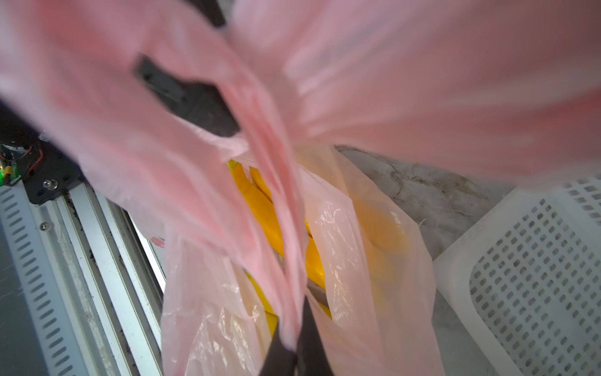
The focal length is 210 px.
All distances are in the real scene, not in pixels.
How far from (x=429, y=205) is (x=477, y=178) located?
76mm

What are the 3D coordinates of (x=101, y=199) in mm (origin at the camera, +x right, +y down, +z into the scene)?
(-262, 16, 282)

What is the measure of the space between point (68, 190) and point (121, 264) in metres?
0.122

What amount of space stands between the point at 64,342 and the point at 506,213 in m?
0.475

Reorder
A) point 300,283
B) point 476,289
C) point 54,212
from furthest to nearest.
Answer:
point 54,212, point 476,289, point 300,283

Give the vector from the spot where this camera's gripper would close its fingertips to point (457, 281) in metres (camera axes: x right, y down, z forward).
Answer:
(0.123, 0.017, 0.065)

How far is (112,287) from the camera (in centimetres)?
26.1

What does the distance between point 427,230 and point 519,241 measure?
10.9 cm

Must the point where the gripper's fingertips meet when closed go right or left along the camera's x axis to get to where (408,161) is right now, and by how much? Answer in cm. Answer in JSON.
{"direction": "right", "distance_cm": 15.2}

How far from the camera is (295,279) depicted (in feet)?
0.272

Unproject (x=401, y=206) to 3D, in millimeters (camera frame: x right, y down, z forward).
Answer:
(137, 24, 273)

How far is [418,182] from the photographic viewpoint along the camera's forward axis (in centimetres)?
27.9

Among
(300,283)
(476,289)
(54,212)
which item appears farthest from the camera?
(54,212)

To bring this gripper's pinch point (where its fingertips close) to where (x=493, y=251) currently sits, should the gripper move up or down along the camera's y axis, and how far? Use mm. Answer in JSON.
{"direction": "down", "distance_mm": 23}

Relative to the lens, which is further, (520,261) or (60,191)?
(60,191)

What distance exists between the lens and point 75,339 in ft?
0.813

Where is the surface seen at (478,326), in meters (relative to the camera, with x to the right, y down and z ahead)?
(0.135, 0.096, 0.155)

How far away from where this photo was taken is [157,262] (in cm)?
26.9

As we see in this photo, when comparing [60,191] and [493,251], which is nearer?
[493,251]

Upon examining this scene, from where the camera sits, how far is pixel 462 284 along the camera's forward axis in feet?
0.525

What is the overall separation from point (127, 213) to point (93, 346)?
147mm

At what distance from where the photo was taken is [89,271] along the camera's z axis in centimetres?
26.4

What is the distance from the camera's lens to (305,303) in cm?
8.7

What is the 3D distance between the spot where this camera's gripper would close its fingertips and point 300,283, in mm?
19

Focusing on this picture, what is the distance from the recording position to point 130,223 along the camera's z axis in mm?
282

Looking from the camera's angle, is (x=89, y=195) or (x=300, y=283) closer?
(x=300, y=283)

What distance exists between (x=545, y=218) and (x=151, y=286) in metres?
0.501
